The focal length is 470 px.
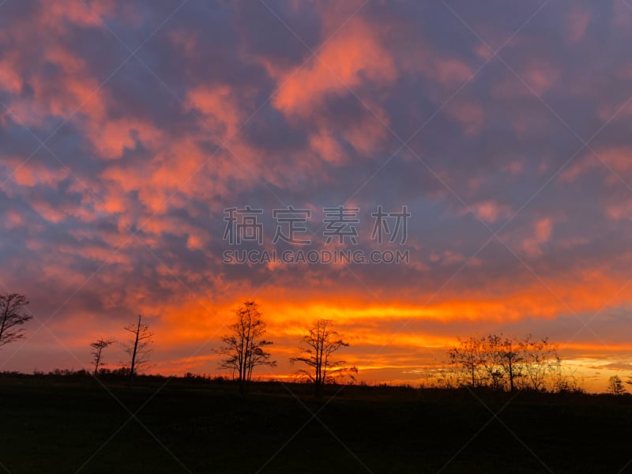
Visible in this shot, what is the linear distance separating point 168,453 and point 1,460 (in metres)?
6.30

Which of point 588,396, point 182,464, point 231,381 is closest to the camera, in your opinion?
point 182,464

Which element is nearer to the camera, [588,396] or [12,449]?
[12,449]

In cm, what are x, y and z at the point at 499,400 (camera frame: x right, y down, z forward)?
(1193, 1060, 3078)

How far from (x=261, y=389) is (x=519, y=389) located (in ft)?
101

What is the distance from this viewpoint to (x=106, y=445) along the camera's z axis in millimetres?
22344

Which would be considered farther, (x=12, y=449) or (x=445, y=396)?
(x=445, y=396)

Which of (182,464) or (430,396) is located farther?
(430,396)

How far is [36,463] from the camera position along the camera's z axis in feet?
58.1

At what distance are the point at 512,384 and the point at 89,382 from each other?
1985 inches

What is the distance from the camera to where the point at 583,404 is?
90.1 feet

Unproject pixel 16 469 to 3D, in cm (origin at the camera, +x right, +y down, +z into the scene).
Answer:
(-1048, 816, 1661)

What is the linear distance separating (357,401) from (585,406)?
1484cm

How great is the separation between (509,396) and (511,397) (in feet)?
1.36

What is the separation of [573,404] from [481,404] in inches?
199

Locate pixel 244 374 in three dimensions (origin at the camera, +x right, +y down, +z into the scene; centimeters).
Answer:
(-675, 1294, 4472)

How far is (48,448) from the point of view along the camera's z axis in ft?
68.1

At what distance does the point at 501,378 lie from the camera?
1369 inches

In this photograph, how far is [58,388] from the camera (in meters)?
46.5

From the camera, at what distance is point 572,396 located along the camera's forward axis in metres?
31.9

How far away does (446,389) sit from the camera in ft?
117

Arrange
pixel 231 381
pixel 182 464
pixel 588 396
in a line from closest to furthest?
1. pixel 182 464
2. pixel 588 396
3. pixel 231 381

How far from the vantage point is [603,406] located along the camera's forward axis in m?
26.7
